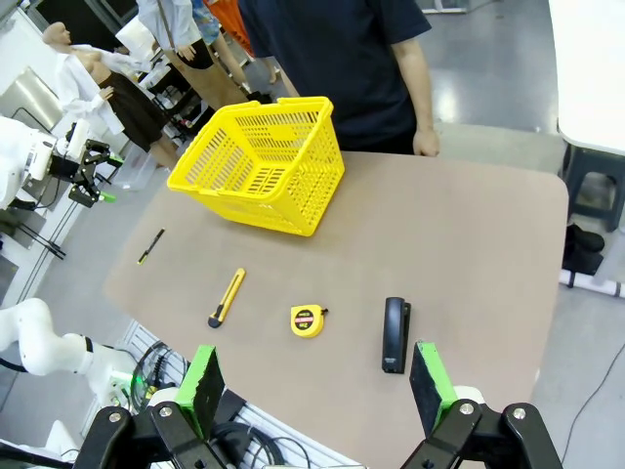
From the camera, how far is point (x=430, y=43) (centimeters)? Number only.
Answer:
246
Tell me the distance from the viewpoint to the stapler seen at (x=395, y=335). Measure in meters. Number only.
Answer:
0.51
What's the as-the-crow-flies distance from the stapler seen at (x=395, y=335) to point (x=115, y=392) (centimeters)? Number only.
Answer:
86
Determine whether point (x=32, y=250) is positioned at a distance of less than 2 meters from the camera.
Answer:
No
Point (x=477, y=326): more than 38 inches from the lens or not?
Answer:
No
